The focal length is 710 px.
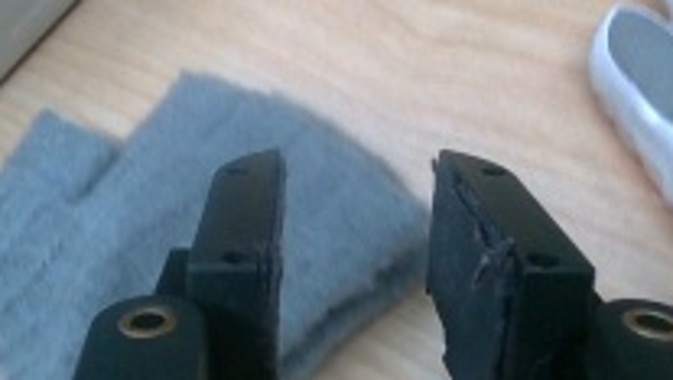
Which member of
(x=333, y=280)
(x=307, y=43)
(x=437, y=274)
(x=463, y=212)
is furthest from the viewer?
(x=307, y=43)

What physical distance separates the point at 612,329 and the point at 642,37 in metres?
0.13

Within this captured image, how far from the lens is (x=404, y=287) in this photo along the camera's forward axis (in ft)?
0.58

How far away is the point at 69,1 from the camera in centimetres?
25.4

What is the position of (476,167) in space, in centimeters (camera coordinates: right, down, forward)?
(2.1, -0.3, 10.7)

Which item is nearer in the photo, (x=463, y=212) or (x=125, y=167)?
(x=463, y=212)

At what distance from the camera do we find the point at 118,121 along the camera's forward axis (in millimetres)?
227

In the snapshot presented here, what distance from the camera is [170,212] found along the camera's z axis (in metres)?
0.20

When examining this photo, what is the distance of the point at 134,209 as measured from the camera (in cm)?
19.9

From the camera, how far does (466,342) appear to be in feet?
0.30

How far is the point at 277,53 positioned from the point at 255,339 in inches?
6.49

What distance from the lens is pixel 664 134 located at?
0.17 metres

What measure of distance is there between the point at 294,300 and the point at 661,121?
9.5cm

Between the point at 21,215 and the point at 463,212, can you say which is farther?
the point at 21,215

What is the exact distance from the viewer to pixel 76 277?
188 mm

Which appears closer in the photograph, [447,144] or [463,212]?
[463,212]

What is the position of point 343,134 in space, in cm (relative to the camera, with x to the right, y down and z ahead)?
(0.1, -1.6, 20.4)

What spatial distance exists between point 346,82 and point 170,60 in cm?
6.3

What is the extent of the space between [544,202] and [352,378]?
0.07m

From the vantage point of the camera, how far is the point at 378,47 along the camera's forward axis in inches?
8.80

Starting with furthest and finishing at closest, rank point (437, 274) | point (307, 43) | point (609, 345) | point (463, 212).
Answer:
point (307, 43) > point (437, 274) > point (463, 212) > point (609, 345)

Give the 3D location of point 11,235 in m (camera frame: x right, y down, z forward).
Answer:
(-0.094, 0.013, 0.199)

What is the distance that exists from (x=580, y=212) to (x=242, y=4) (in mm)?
133
